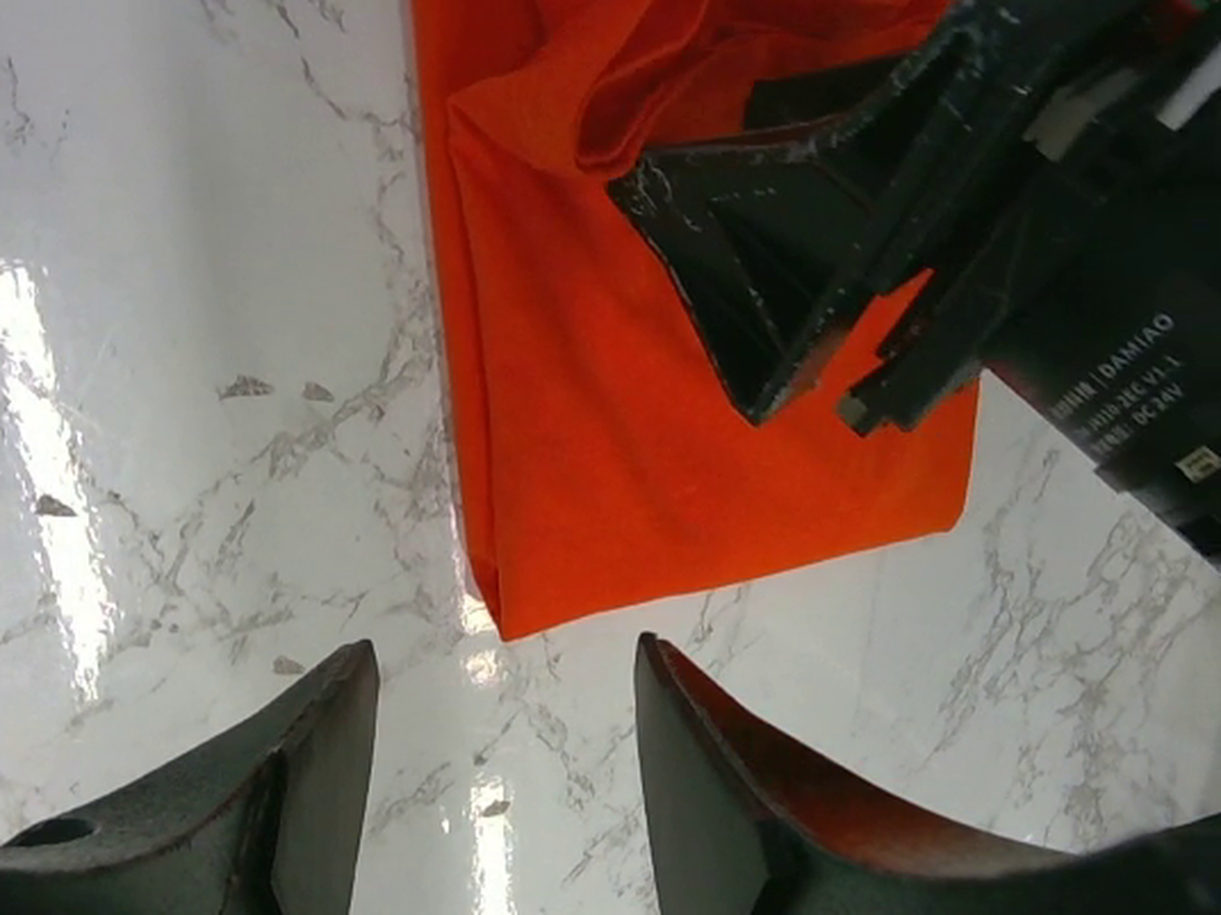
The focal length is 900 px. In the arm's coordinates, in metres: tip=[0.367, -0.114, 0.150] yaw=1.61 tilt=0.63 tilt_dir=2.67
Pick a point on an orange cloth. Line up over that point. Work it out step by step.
Orange cloth: at (618, 485)
Spot straight below the gripper: (354, 463)
Offset right in the picture ≈ 0.078 m
Offset up in the picture ≈ -0.009 m
Picture right, in the arm's axes = (cos(yaw), sin(yaw)) = (cos(1.61), sin(1.61)) = (-0.039, 0.999)
Picture up, in the arm's axes = (-sin(yaw), cos(yaw)) = (-0.999, -0.039)
Move = offset right · picture right + offset up · picture up = 0.078 · (-0.039, 0.999) + (-0.009) · (-0.999, -0.039) = (0.006, 0.078) m
New position = tip + move = (0.367, -0.114) + (0.006, 0.078) = (0.373, -0.036) m
Distance to move = √(0.006² + 0.078²) = 0.078 m
Lined up to begin with (within 0.02 m)? 0.078 ≥ 0.02, so no
